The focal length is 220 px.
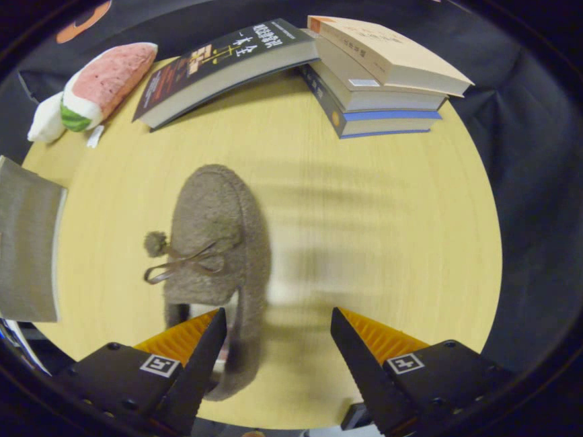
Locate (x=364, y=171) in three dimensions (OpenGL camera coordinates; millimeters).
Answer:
(85, 63, -239)

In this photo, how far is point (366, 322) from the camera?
0.116 meters

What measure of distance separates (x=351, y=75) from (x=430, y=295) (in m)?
0.292

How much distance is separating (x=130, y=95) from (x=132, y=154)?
230mm

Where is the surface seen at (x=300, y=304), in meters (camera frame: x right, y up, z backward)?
(0.009, -0.092, -0.187)

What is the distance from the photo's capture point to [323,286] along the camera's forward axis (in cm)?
19.5

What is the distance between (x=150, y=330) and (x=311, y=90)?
1.391 feet

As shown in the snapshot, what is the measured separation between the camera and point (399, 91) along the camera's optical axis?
18.1 cm

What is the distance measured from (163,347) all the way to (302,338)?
0.448 feet

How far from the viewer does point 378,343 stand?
8.8cm

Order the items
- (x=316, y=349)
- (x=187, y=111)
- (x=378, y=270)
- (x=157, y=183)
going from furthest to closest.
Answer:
(x=187, y=111), (x=157, y=183), (x=378, y=270), (x=316, y=349)

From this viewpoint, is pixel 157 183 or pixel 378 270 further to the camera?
pixel 157 183

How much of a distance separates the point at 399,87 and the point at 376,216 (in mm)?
174

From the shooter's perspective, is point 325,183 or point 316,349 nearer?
point 316,349

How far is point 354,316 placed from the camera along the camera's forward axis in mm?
126

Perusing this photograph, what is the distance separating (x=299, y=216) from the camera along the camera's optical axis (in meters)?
0.218

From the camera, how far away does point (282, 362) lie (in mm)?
164

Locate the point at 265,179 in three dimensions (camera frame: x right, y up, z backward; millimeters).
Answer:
(-28, 49, -231)

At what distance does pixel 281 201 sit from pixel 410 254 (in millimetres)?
156

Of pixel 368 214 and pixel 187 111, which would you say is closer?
pixel 368 214

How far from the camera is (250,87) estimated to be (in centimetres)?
27.8

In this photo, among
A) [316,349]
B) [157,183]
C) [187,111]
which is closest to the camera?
[316,349]

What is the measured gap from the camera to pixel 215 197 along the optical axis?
16.0cm
